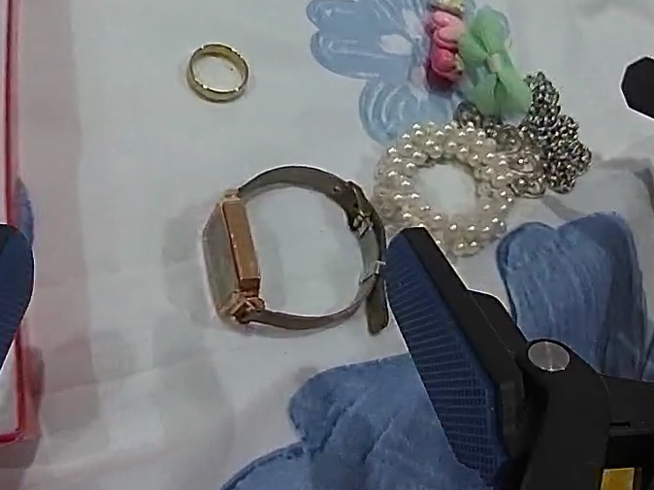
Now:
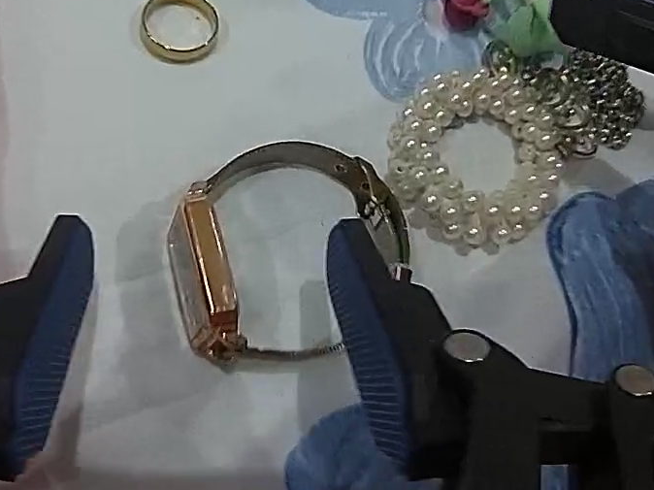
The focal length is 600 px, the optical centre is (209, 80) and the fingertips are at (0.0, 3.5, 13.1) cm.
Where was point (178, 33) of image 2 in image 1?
[216, 78]
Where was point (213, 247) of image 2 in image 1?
[244, 237]
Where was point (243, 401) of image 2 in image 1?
[260, 355]
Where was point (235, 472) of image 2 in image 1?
[252, 407]
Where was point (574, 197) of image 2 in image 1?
[522, 225]
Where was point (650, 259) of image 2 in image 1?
[582, 275]
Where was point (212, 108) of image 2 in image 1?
[241, 137]
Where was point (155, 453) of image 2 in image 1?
[188, 394]
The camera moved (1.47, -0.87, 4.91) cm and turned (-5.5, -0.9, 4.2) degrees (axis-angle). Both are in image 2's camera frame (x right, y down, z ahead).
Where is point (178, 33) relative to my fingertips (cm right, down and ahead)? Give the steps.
Match in image 1: (216, 78)
Lens distortion: small
Without the rotation = (216, 78) rotated by (5.5, 0.9, -4.2) degrees = (223, 19)
Shift in x = 223 - 178 = 45 px
Pixels from centre = 223 - 209 = 14 px
Depth = (focal length × move right - pixels from centre × move ahead) / shift = (600 × 1.47 - 14 × 4.91) / 45 = (882 - 68.74) / 45 = 813.26 / 45 = 18.1 cm
Right of the camera = (x - centre x) × depth / focal length = (178 - 209) × 18.1 / 600 = -0.9 cm
Down from the camera = (y - centre y) × depth / focal length = (33 - 80) × 18.1 / 600 = -1.4 cm
From the fingertips = (right, down, depth) - fingertips = (-0.9, -1.4, 18.1) - (0.0, 3.5, 13.1) = (-0.9, -4.9, 5.0) cm
Between the fingers? no
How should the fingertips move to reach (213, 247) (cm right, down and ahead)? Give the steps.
Match in image 1: (244, 237)
Lens distortion: small
Without the rotation = (244, 237) rotated by (5.5, 0.9, -4.2) degrees = (262, 174)
Shift in y = 174 - 247 = -73 px
Pixels from centre = 174 - 80 = 94 px
Depth = (focal length × move down - pixels from centre × move ahead) / shift = (600 × (-0.87) - 94 × 4.91) / (-73) = (-522 - 461.54) / (-73) = -983.54 / (-73) = 13.5 cm
Right of the camera = (x - centre x) × depth / focal length = (213 - 209) × 13.5 / 600 = 0.1 cm
Down from the camera = (y - centre y) × depth / focal length = (247 - 80) × 13.5 / 600 = 3.8 cm
From the fingertips = (right, down, depth) - fingertips = (0.1, 3.8, 13.5) - (0.0, 3.5, 13.1) = (0.1, 0.3, 0.4) cm
Between the fingers? yes
